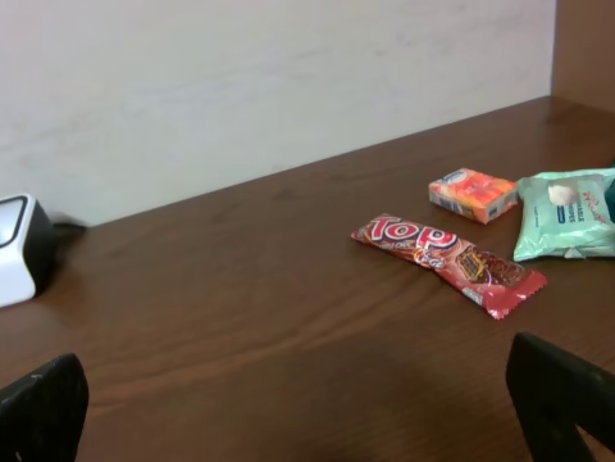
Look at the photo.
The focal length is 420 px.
### From end to end, how long is the small orange pack @ (472, 194)? Tell me briefly.
Estimated 8.2 cm.

### So how far away from us is the teal wipes pack @ (566, 214) in this picture? Answer in a sentence.
It's about 33.6 cm away.

### Of the red candy bar @ (450, 262) and the small orange pack @ (472, 194), which sits deeper in the scene? Answer in a sentence.
The more distant is the small orange pack.

